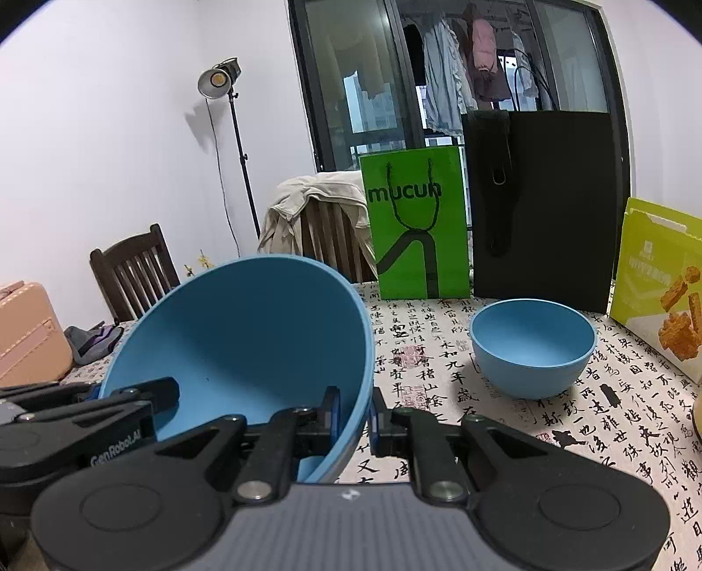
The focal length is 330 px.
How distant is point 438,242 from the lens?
55.7cm

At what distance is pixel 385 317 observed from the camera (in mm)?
572

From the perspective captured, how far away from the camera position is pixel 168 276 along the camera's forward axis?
4.035 ft

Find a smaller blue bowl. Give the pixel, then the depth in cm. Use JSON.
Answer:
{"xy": [533, 347], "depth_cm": 37.9}

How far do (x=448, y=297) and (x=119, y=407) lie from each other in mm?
572

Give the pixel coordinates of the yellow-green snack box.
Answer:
(658, 290)

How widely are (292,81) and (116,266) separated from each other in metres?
1.51

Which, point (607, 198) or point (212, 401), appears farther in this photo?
point (607, 198)

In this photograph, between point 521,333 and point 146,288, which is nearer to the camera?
point 521,333

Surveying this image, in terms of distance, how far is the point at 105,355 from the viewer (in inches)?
24.66

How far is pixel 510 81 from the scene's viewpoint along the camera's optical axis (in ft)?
7.27

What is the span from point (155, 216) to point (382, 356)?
1.29 metres

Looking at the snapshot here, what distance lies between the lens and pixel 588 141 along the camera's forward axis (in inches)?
13.51

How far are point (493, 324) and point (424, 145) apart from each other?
1818mm

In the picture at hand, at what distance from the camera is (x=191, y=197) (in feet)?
4.96

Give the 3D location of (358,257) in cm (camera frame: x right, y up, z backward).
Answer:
(2.5, 25.1, -134.4)

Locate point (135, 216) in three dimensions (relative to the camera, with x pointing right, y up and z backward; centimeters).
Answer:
(-89.1, 41.4, -108.1)

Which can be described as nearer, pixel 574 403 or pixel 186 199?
pixel 574 403

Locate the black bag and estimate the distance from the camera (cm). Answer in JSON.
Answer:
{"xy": [542, 211], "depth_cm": 44.4}

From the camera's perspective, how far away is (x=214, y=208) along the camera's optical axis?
1745mm
